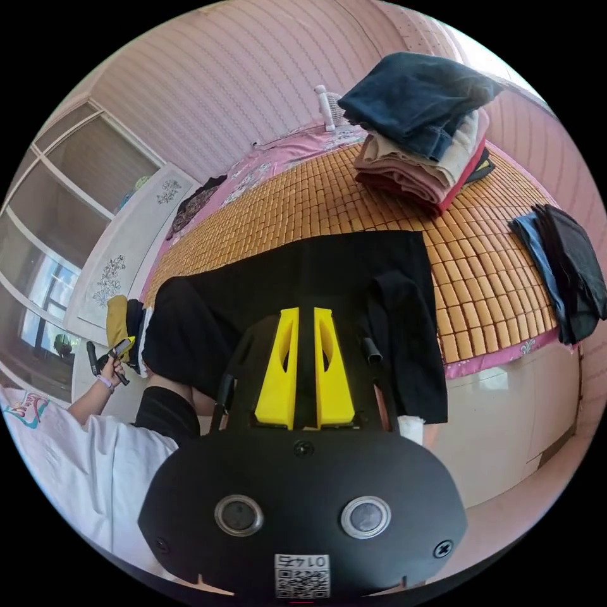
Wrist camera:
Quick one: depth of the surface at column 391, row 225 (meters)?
0.280 meters
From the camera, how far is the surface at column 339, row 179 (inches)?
16.1 inches
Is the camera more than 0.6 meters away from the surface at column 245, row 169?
Yes
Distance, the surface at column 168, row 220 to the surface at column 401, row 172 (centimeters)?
168.6 centimeters
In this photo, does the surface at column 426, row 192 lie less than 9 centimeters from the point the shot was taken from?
No
